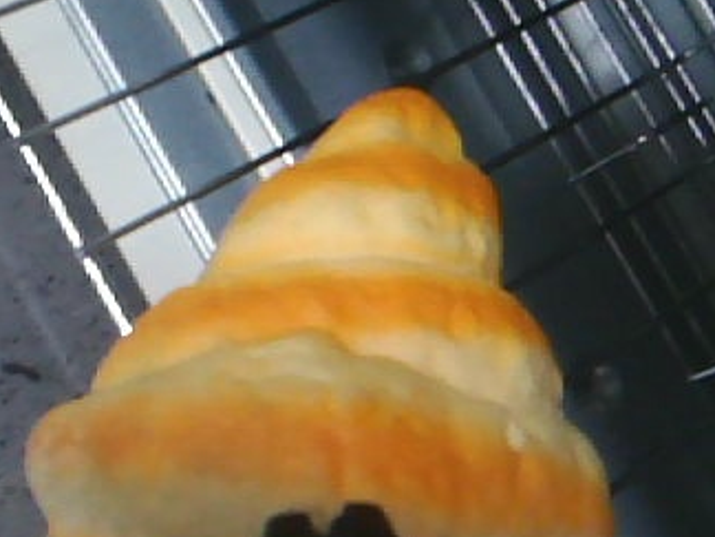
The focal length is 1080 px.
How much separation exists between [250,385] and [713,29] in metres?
0.239

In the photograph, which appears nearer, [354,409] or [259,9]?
[354,409]

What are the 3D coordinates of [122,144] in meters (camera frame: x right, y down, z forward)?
(-0.052, -0.027, 0.240)

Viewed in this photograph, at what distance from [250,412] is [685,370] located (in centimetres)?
19.7

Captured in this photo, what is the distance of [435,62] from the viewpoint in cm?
27.6

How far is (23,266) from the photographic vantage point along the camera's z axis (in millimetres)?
262

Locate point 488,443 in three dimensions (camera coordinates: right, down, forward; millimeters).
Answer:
(15, 20, 125)

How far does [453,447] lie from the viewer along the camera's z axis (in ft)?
0.396

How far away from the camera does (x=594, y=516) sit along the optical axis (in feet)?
0.431

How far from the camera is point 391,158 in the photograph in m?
0.153

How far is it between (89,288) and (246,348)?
0.486ft

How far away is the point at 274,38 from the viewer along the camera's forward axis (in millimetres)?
256

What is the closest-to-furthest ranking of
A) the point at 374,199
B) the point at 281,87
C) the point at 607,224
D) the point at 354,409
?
the point at 354,409
the point at 374,199
the point at 281,87
the point at 607,224

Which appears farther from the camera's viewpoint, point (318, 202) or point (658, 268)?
point (658, 268)

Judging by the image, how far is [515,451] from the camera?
126 mm

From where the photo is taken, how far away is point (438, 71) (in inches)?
10.82

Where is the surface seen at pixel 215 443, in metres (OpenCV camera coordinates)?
(-0.016, 0.019, 0.117)

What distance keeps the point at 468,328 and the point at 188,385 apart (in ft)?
0.117

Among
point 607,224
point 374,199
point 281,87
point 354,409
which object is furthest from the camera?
point 607,224

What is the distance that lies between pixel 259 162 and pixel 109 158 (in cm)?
3.3

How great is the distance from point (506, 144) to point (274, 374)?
0.173 metres

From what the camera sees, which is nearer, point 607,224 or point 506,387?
point 506,387

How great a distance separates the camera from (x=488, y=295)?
14.1cm
